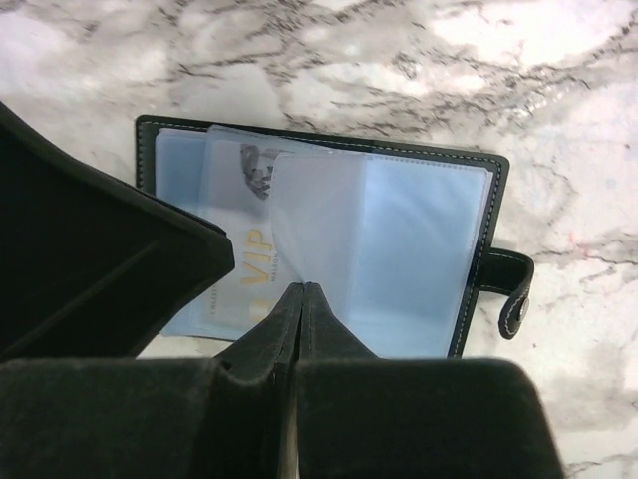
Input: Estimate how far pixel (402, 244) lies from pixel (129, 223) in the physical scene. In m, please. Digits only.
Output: 0.112
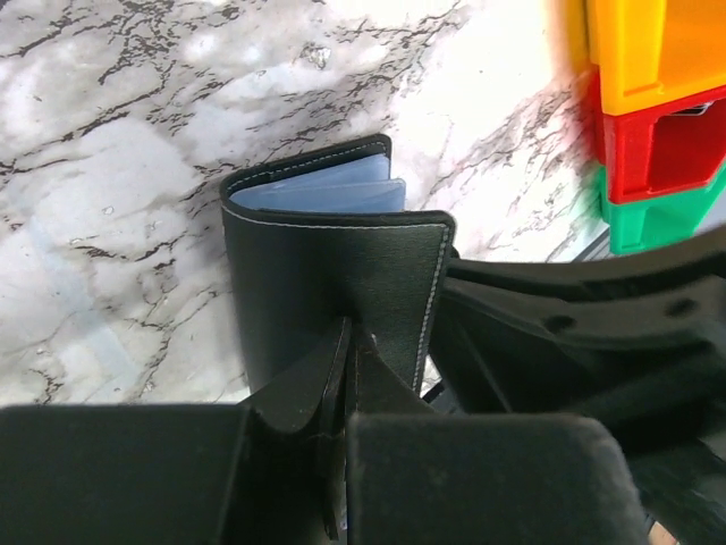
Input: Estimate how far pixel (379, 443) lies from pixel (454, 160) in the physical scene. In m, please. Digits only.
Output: 0.215
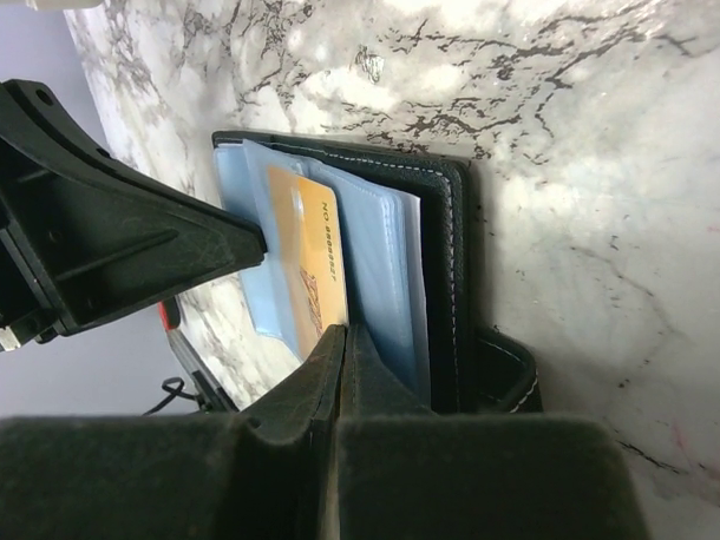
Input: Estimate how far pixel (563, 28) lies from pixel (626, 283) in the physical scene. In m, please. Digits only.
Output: 0.044
